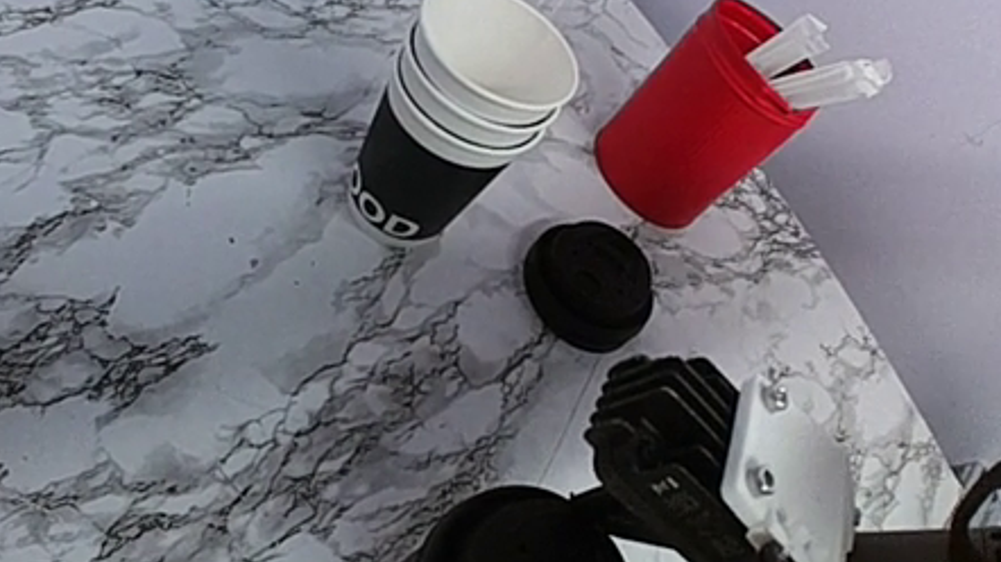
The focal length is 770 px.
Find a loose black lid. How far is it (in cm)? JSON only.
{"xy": [585, 284], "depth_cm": 46.6}
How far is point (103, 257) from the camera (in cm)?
37.0
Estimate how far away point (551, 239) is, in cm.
48.4
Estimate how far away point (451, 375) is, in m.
0.42
